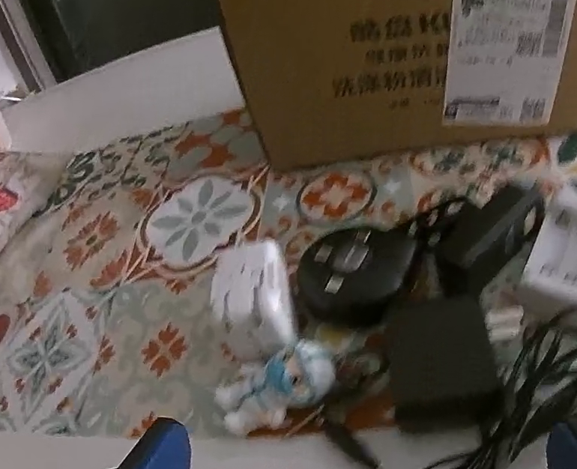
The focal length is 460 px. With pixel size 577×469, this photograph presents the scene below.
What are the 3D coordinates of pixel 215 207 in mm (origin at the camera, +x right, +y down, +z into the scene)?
(-50, -19, 314)

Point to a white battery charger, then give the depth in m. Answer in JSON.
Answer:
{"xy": [572, 257], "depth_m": 0.200}

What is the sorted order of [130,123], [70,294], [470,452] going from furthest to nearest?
[130,123] → [70,294] → [470,452]

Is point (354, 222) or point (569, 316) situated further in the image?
point (354, 222)

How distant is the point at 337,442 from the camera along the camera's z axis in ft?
0.57

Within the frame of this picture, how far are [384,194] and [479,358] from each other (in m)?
0.14

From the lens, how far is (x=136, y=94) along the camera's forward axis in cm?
52.9

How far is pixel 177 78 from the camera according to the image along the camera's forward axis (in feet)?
1.72

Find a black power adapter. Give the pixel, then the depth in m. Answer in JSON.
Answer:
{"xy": [440, 366], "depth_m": 0.161}

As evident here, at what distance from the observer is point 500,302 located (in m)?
0.20

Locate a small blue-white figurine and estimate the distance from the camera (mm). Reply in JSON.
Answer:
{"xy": [279, 380], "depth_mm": 178}

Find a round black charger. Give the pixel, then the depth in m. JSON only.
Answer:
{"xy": [351, 265], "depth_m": 0.208}

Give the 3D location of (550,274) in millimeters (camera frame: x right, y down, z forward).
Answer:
(124, 17, 194)

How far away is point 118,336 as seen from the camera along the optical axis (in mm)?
256

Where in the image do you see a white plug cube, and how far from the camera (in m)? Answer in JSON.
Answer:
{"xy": [253, 300], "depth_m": 0.187}

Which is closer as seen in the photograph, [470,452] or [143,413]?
[470,452]

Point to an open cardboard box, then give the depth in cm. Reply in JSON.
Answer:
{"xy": [417, 25], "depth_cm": 23.4}

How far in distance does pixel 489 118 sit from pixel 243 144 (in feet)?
0.61

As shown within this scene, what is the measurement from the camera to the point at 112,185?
38.3cm

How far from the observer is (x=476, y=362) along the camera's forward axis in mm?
156

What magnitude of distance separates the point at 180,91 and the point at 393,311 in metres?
0.39

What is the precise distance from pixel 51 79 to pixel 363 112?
1849 millimetres

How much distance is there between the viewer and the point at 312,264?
0.22 metres
